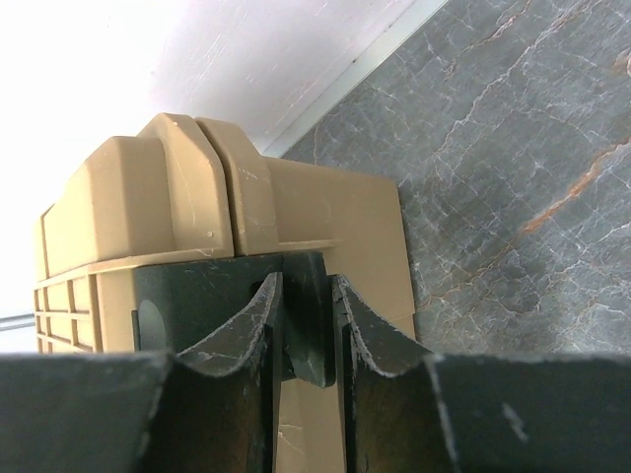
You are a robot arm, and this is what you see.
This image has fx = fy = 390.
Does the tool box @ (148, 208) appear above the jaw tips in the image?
Yes.

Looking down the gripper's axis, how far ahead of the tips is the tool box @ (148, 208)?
0.033 metres.

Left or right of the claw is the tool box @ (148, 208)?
Left.

